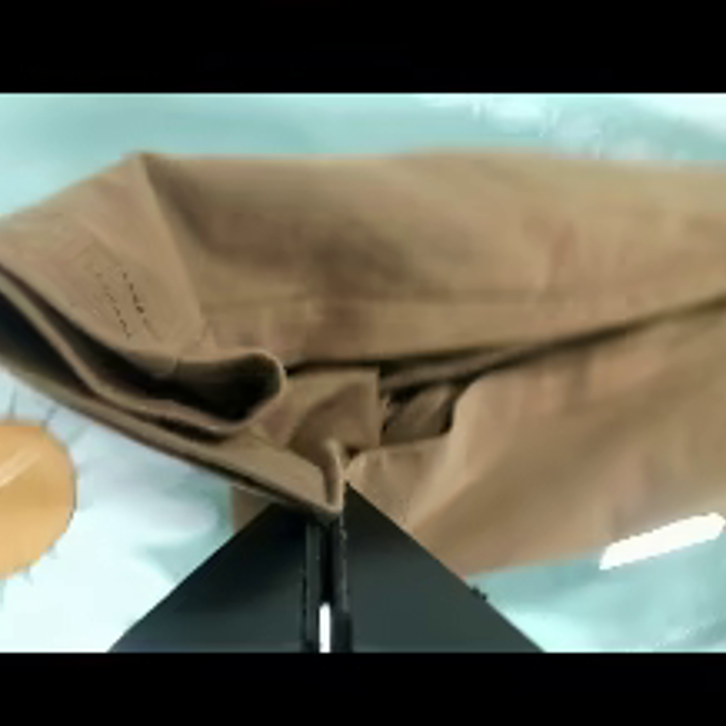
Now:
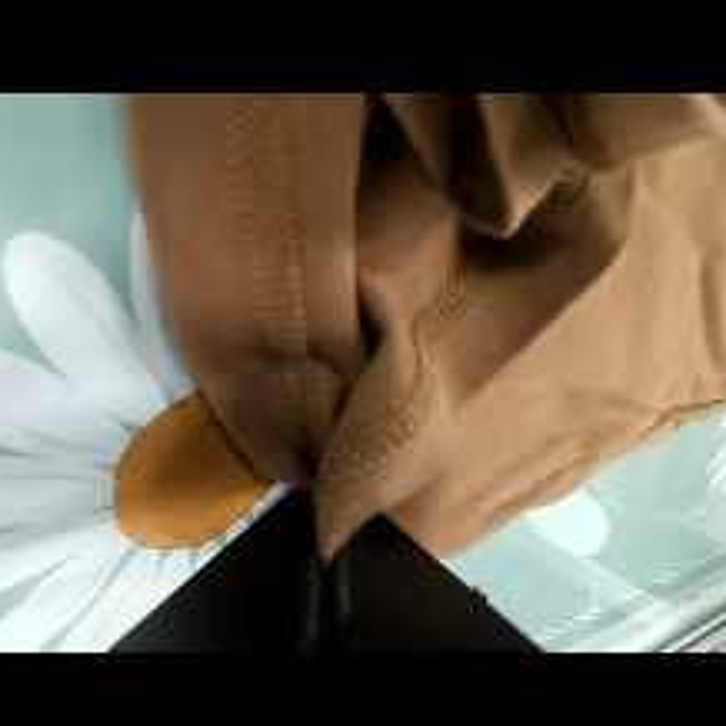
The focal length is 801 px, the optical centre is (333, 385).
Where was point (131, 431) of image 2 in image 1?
out of view
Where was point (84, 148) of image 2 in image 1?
out of view
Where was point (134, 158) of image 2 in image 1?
out of view
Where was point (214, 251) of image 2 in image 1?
out of view
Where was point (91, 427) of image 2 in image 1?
out of view
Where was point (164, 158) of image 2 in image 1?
out of view
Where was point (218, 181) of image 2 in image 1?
out of view
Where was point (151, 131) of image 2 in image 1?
out of view
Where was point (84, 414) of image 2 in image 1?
out of view
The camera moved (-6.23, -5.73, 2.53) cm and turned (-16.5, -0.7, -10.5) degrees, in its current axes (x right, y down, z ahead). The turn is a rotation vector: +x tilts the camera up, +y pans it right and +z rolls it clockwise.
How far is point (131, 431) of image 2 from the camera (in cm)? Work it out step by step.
Same point in image 1: out of view, so can't triangulate
Estimated depth: about 13.6 cm
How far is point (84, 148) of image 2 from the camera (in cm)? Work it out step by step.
Same point in image 1: out of view, so can't triangulate
Estimated depth: about 10.7 cm
